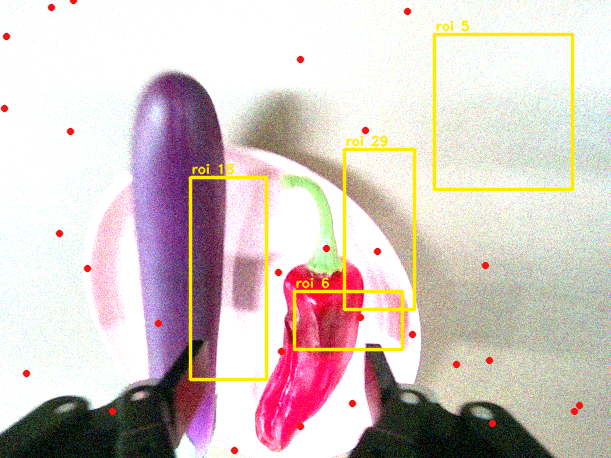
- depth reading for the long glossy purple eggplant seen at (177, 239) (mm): 149
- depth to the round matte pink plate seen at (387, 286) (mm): 177
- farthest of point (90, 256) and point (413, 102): point (90, 256)
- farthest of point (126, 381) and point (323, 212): point (126, 381)
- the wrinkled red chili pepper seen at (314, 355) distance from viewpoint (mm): 173
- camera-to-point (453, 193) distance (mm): 173
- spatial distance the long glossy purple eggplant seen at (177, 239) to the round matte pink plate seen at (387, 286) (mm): 97
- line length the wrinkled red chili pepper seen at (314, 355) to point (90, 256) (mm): 141
